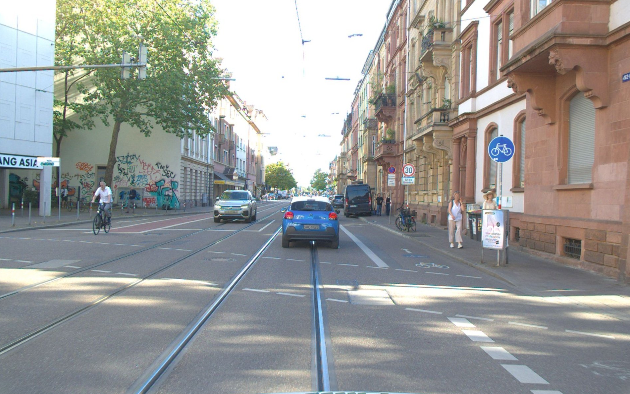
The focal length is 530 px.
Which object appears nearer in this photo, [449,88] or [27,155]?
[449,88]

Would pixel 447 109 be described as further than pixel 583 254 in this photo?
Yes

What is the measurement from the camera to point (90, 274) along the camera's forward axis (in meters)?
9.79

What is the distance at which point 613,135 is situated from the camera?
448 inches

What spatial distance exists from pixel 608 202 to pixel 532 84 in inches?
151

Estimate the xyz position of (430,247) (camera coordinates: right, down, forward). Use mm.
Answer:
(3737, 1541, 17227)

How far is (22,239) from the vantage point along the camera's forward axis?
17.2m

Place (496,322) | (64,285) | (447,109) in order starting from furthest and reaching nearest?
(447,109), (64,285), (496,322)

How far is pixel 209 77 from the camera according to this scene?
3730 cm

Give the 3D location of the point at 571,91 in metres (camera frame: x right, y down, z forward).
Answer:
(6.43, -2.51, 13.36)

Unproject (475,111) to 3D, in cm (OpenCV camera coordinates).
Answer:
(672, -340, 2233)

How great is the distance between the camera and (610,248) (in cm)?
1114

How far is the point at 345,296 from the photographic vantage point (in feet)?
27.6

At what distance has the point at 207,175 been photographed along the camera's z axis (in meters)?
57.9

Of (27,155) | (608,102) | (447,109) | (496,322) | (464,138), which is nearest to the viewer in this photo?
(496,322)

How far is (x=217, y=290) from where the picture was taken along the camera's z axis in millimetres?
8544

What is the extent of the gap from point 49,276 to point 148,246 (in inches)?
212

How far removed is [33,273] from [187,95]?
1261 inches

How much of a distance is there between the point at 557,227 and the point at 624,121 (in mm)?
3454

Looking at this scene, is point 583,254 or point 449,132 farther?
point 449,132

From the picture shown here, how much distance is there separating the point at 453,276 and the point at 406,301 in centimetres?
331

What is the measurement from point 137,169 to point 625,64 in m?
40.6

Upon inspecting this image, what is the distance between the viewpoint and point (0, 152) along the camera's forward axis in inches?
1086
